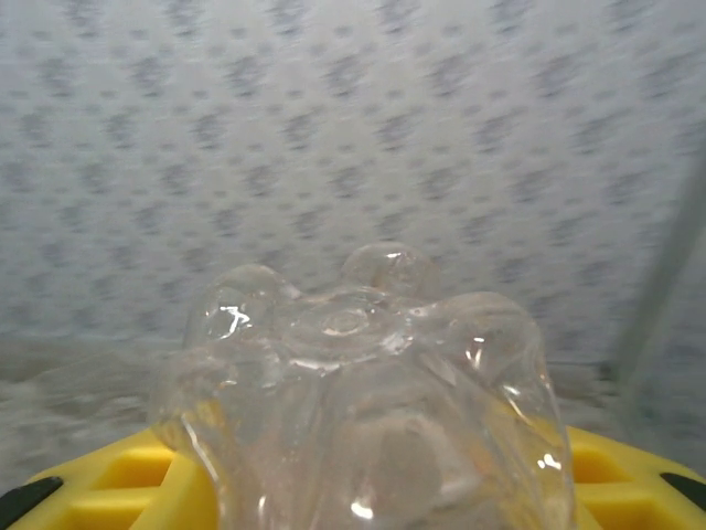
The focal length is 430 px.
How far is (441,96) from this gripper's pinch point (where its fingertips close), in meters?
0.47

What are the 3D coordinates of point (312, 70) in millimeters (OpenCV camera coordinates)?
(-48, -222, 488)

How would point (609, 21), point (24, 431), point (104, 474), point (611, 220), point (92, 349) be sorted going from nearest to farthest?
point (104, 474) → point (609, 21) → point (611, 220) → point (24, 431) → point (92, 349)

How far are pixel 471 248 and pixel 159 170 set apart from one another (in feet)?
1.44

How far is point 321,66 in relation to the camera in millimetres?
485

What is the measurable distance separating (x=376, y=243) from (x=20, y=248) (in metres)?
0.56

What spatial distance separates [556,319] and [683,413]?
0.19m

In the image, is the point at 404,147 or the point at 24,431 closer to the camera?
the point at 404,147

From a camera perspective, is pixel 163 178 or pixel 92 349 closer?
pixel 163 178

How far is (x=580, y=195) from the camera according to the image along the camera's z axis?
544 millimetres

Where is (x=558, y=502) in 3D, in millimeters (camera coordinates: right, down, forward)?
(27, 32, 57)

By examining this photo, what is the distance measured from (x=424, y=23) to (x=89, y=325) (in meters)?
0.71

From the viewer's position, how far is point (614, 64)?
45.9 cm

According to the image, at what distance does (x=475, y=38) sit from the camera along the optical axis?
1.499 ft

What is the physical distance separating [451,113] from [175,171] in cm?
36.3

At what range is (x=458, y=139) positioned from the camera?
1.700 ft

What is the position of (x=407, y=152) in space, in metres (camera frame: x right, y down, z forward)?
(0.066, -0.139, 0.532)

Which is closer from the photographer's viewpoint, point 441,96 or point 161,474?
point 161,474

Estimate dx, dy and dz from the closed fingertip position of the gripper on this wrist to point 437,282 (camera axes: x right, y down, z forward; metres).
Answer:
(0.118, -0.012, 0.528)

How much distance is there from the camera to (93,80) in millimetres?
514

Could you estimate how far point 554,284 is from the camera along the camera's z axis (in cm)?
62.2

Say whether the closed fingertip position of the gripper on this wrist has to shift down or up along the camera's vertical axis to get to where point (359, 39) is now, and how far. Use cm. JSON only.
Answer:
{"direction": "up", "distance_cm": 28.2}

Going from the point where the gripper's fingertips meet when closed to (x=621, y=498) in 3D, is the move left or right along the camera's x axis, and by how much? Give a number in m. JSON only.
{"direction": "right", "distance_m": 0.034}

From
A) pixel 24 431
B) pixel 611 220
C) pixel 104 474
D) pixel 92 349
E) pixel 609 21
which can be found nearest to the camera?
pixel 104 474

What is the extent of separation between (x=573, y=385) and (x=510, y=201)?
1.021ft

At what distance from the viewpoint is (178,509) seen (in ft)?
0.19

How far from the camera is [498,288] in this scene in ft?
2.08
